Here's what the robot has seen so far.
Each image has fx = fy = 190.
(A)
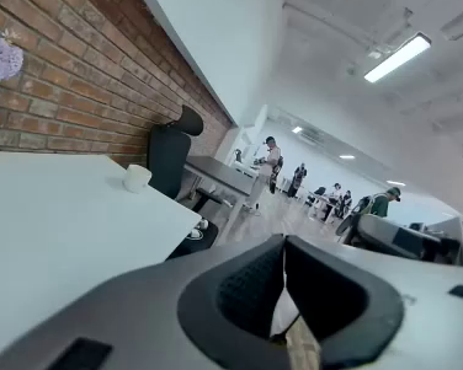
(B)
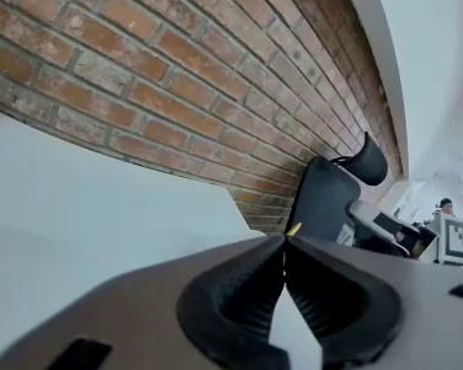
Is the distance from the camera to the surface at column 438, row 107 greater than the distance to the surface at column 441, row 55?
yes

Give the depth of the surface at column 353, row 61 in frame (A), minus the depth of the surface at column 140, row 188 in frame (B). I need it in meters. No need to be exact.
1.6 m

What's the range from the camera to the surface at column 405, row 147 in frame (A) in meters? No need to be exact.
2.9 m

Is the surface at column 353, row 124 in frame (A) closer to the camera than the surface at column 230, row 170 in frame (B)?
no

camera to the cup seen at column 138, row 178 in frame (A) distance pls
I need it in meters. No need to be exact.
0.8 m

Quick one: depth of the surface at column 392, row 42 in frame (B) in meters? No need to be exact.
0.3 m

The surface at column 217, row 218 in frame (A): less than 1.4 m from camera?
no

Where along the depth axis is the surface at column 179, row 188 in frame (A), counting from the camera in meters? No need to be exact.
1.6 m

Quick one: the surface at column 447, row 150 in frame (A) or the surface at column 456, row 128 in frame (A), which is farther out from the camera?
the surface at column 447, row 150 in frame (A)

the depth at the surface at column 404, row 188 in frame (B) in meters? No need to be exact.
1.9 m

